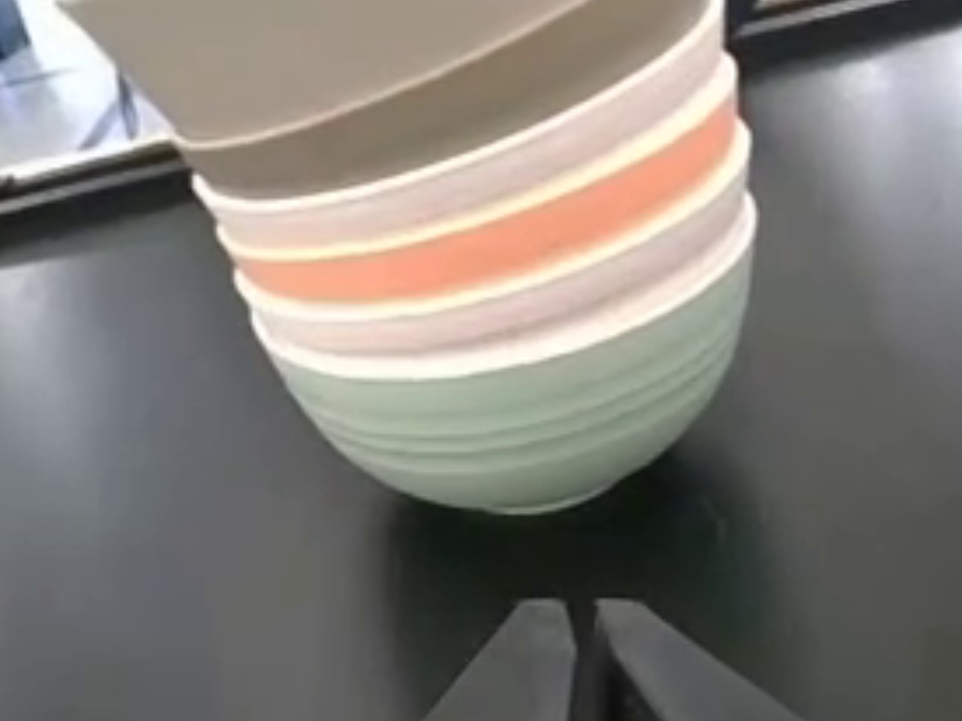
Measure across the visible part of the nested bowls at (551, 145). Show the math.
True size ≈ 13.8 cm
Opposite edges: (236, 279), (735, 68)
Apparent size = √((735 − 236)² + (279 − 68)²) = 542 px
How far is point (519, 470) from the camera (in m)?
0.292
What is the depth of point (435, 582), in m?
0.335
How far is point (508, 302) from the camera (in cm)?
26.0
